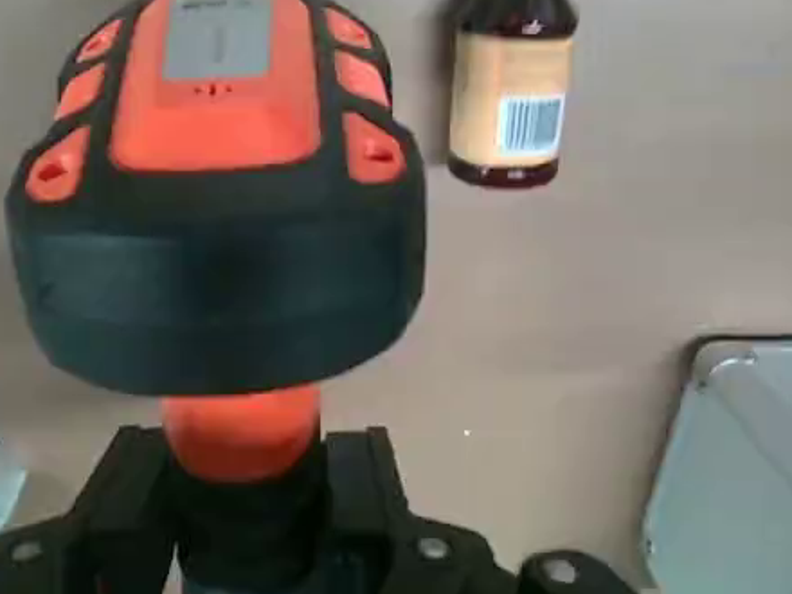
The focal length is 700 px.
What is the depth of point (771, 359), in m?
0.339
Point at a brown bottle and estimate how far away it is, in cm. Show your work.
Location: (517, 20)
Edges: (457, 40), (570, 54)
Span in pixels = sqrt((570 - 457)**2 + (54 - 40)**2) = 114 px
Actual span ~ 4.0 cm
Distance from the camera = focal length * actual span / span in pixels = 700 * 4.0 / 114 = 24.6 cm
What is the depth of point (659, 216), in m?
0.322
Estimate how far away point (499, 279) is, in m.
0.338
